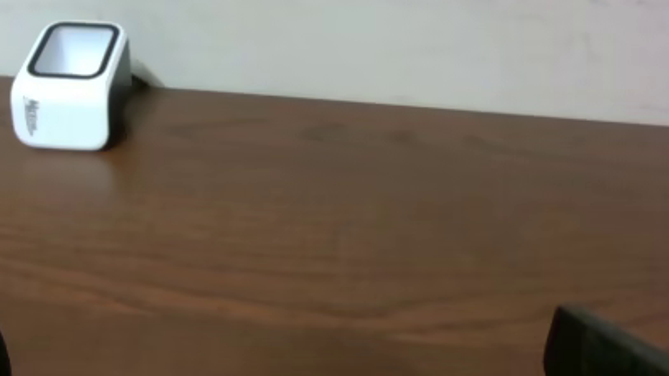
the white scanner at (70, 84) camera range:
43cm
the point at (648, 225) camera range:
46cm
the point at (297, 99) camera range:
62cm
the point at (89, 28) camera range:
48cm
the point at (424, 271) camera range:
38cm
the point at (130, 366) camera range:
29cm
